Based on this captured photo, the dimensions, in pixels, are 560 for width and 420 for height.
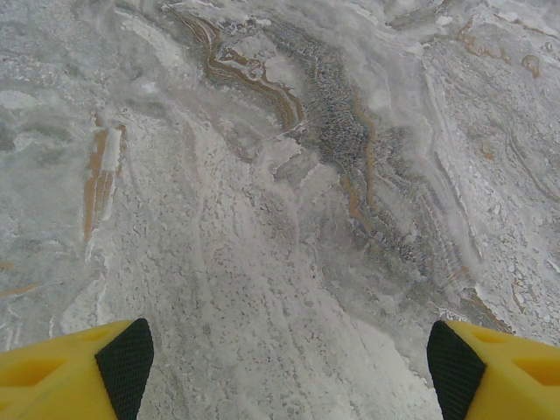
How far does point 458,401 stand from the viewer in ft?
0.253

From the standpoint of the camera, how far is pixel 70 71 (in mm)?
153

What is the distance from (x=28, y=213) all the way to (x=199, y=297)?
0.076 m

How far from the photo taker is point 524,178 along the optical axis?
0.186 m

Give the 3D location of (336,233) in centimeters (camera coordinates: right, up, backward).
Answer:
(2.4, -1.0, -15.8)

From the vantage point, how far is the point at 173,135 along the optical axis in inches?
6.09

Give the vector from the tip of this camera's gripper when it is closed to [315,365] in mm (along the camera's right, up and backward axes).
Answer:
(12, -29, -49)

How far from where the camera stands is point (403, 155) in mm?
175

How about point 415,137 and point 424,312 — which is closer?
point 424,312

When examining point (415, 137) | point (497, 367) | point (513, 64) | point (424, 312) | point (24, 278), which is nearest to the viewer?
point (497, 367)

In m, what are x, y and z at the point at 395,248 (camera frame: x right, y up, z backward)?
(0.052, -0.018, -0.161)

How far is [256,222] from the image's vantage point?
0.152 m

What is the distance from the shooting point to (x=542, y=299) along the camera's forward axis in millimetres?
169

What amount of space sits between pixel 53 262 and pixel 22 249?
1.3 centimetres

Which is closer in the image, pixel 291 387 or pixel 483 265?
pixel 291 387

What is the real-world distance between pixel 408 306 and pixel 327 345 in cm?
4.2

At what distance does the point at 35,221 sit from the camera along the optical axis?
135 millimetres

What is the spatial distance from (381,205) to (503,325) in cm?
8.1

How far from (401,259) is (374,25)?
131 mm

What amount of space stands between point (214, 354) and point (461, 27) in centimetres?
22.6

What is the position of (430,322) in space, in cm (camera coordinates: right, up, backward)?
(6.7, -5.1, -15.5)

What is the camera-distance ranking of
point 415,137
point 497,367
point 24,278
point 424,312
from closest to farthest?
1. point 497,367
2. point 24,278
3. point 424,312
4. point 415,137

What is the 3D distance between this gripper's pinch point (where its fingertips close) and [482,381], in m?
0.046

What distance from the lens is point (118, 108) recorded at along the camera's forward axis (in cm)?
15.3

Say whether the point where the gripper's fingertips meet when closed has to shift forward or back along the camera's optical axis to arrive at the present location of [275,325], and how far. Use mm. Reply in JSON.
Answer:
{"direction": "forward", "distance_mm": 50}

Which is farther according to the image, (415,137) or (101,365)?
(415,137)

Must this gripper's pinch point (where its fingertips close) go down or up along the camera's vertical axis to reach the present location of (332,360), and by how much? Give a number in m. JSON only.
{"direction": "down", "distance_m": 0.028}
